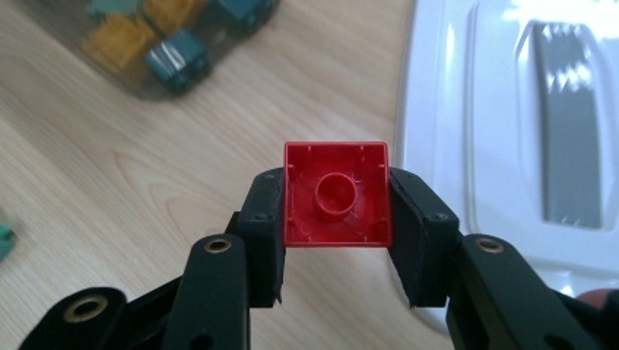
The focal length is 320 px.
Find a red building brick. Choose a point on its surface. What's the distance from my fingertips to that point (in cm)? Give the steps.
Where the fingertips would meet: at (333, 193), depth ~ 11.2 cm
Red building brick: at (336, 197), depth ~ 9.8 cm
Ahead = object depth - fingertip depth = 9.8 - 11.2 = -1.4 cm
Right of the fingertips ~ 0.0 cm
Down from the fingertips ~ 0.1 cm
Distance = sqrt(ahead**2 + right**2 + down**2) = sqrt((-1.4)**2 + 0.0**2 + 0.1**2) = 1.4 cm
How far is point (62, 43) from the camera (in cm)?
21.6
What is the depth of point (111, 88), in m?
0.202
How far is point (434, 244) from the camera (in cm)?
7.3
